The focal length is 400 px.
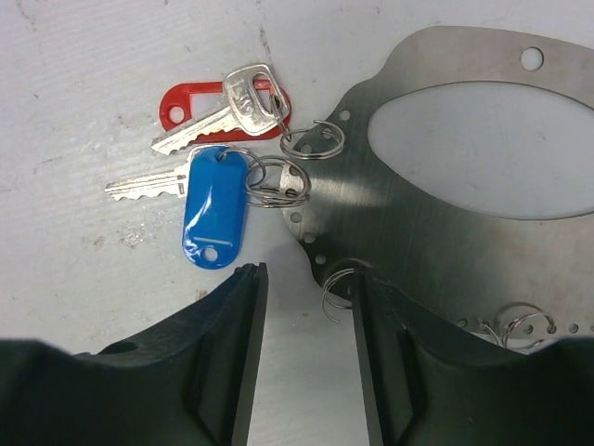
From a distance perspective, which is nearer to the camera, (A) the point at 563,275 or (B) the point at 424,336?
(B) the point at 424,336

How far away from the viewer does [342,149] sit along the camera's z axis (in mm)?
156

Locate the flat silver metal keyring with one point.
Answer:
[409, 233]

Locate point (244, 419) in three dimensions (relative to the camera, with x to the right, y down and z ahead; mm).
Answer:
(-14, 52, 107)

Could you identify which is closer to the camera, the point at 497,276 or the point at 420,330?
the point at 420,330

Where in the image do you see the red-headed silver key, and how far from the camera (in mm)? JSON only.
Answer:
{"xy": [233, 106], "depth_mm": 153}

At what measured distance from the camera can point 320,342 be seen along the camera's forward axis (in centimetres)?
16.9

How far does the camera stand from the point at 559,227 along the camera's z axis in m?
0.160

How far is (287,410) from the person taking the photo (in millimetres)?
175

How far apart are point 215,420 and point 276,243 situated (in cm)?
9.2

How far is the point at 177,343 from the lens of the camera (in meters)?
0.078

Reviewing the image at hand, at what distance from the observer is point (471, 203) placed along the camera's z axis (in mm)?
159

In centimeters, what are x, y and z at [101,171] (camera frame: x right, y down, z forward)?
(-7.5, -2.0, 15.9)

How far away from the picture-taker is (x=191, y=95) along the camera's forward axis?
154 millimetres

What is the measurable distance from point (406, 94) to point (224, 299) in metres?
0.104

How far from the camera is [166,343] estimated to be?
3.06 inches

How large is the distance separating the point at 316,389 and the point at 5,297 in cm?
13.3

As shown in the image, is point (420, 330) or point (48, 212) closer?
point (420, 330)

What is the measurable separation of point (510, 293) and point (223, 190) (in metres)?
0.126
